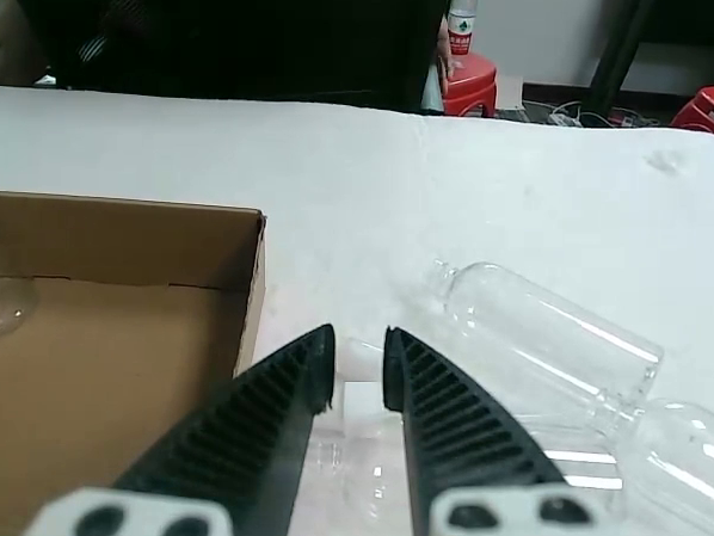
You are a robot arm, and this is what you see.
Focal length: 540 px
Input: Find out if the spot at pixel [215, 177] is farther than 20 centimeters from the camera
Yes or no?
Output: Yes.
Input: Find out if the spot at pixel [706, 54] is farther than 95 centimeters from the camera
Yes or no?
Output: Yes.
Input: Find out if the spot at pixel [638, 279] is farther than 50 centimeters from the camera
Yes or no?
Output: No.
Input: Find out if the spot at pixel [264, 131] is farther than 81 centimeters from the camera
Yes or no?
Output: No.
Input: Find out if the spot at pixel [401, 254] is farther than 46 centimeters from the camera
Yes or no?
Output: No.
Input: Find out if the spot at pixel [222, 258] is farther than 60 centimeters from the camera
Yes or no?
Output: No.
